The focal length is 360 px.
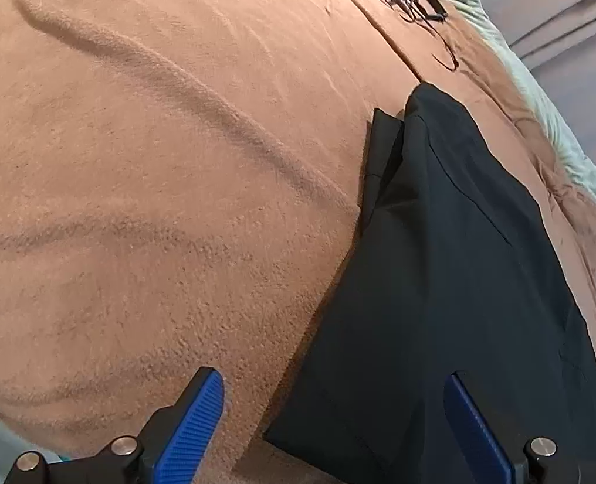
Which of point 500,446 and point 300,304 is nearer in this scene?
point 500,446

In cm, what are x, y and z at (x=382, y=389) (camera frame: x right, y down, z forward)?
(3.4, 6.0, 13.6)

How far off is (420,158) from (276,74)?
11.3 centimetres

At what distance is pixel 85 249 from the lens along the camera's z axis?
0.111m

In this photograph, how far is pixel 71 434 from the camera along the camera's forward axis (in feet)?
0.284

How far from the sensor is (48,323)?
0.094 m

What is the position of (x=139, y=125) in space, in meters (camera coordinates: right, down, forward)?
(-0.071, -0.053, 0.145)

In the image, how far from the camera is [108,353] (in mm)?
103

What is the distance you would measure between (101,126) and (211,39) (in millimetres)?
110

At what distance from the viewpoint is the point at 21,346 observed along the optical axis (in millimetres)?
87

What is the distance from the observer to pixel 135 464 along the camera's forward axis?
0.201ft

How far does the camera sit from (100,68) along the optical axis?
0.466ft

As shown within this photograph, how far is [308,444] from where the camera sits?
0.377 feet

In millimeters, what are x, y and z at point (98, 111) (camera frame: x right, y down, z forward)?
(-88, -59, 134)

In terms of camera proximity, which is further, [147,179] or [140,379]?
[147,179]

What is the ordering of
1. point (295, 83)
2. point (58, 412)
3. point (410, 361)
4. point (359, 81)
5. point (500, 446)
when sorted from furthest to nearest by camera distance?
point (359, 81), point (295, 83), point (410, 361), point (58, 412), point (500, 446)

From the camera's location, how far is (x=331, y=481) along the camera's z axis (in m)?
0.128

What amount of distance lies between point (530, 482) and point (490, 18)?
1.739 metres

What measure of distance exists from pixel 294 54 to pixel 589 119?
1762 millimetres

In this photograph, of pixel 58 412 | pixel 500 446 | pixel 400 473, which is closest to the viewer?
pixel 500 446

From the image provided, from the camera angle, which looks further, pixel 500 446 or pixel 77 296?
pixel 77 296

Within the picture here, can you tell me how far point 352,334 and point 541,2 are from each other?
1.711 meters

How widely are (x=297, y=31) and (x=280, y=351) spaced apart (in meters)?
0.270
